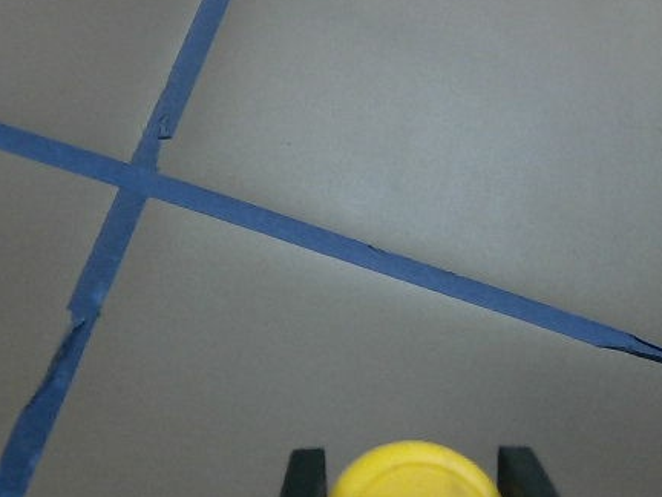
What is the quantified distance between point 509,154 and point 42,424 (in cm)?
20.8

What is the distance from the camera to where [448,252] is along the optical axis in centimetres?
27.8

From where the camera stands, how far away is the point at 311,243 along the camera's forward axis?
0.865ft

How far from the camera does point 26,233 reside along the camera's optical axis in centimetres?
23.7

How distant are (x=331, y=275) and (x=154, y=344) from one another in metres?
0.07

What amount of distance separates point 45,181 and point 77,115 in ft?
0.10

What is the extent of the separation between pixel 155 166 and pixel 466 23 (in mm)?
164

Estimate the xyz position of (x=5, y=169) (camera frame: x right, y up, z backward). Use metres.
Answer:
(-0.109, 0.027, -0.243)

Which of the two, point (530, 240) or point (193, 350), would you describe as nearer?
point (193, 350)

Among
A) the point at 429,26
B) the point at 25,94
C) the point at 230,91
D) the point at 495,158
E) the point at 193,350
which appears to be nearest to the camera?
the point at 193,350

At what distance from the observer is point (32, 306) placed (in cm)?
22.8

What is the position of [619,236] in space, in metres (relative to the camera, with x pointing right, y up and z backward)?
(0.125, 0.005, -0.304)

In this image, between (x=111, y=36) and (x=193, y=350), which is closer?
(x=193, y=350)

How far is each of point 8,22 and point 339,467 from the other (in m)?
0.20

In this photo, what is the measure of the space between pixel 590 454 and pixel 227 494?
0.13 m

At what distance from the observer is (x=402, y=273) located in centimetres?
26.8

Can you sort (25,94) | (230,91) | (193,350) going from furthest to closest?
(230,91)
(25,94)
(193,350)

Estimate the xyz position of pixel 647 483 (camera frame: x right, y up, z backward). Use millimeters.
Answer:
(117, -87, -261)

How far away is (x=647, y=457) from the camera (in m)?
0.27

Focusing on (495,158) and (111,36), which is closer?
(111,36)

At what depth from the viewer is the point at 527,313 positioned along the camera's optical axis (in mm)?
276

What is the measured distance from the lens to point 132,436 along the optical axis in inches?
8.71

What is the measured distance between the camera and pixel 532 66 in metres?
0.33
